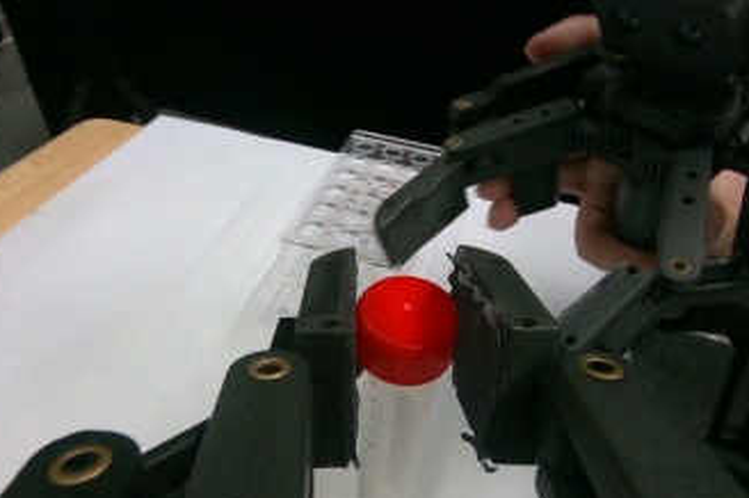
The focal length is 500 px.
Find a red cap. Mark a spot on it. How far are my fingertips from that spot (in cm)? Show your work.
Where the fingertips would meet: pixel (400, 308), depth: about 11.4 cm
Red cap: pixel (407, 323), depth: about 8.9 cm
Forward = object depth - fingertip depth = 8.9 - 11.4 = -2.5 cm
Right of the fingertips: about -0.1 cm
Down from the fingertips: about 0.1 cm
Distance = sqrt(forward^2 + right^2 + down^2) = sqrt((-2.5)^2 + (-0.1)^2 + 0.1^2) = 2.5 cm
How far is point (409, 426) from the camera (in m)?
0.104
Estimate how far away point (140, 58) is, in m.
1.273
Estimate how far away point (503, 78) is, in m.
0.195
